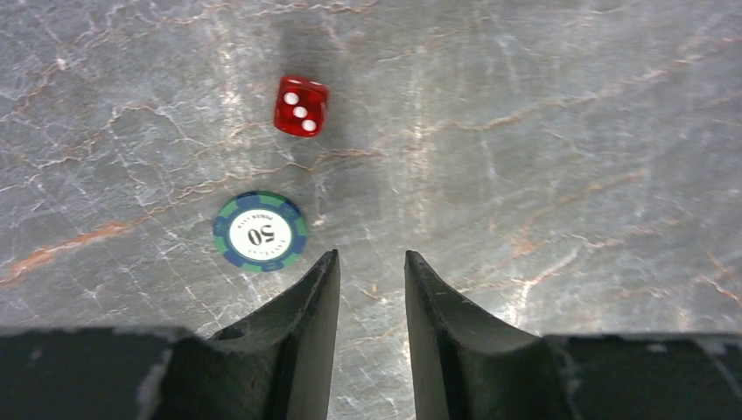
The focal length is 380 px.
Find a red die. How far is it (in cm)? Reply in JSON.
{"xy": [302, 94], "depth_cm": 12.7}
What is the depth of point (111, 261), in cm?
16.3
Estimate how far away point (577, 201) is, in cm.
18.8
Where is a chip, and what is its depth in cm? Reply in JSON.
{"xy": [258, 222], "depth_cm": 16.3}
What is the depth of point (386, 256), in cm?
18.5
